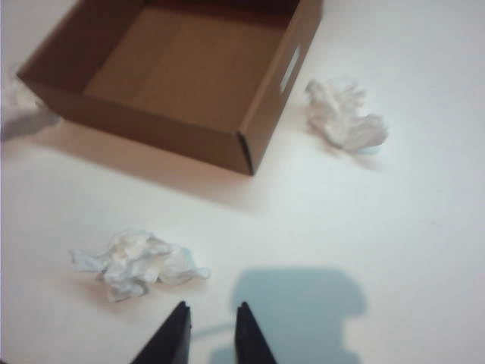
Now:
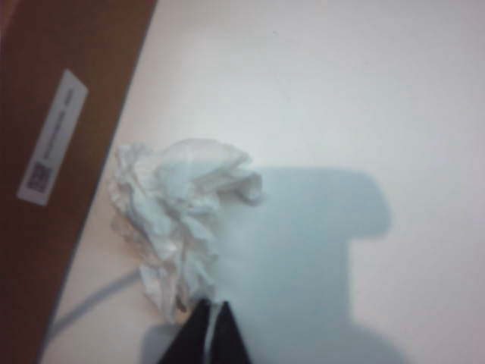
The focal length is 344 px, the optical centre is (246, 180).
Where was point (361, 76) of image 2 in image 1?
[417, 66]
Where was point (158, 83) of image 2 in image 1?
[318, 62]
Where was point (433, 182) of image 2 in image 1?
[447, 110]
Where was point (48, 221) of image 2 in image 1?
[280, 102]
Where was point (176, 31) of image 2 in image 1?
[328, 42]
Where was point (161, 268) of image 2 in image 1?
[327, 123]
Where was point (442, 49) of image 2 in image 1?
[457, 59]
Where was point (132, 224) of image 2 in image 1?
[317, 105]
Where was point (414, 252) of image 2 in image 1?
[436, 135]
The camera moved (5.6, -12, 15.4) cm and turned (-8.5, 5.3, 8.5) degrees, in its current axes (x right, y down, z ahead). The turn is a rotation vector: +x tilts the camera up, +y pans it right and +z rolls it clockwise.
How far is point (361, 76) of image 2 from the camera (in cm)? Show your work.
Match in image 1: (417, 66)
Lens distortion: small
Corrected for the turn = (417, 66) rotated by (8.5, -5.3, -8.5) degrees = (366, -11)
Shift in y = -11 - 76 = -87 px
Pixels from centre = -11 - 180 = -191 px
Depth = (focal length * move down - pixels from centre * move ahead) / shift = (344 * (-12) - (-191) * 15.4) / (-87) = (-4128 - (-2941.4)) / (-87) = -1186.6 / (-87) = 13.6 cm
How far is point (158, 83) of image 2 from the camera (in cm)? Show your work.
Match in image 1: (318, 62)
Lens distortion: small
Corrected for the turn = (318, 62) rotated by (8.5, -5.3, -8.5) degrees = (266, -4)
Shift in x = 266 - 158 = 108 px
Pixels from centre = 266 - 246 = 20 px
Depth = (focal length * move right - pixels from centre * move ahead) / shift = (344 * 5.6 - 20 * 15.4) / 108 = (1926.4 - 308) / 108 = 1618.4 / 108 = 15.0 cm
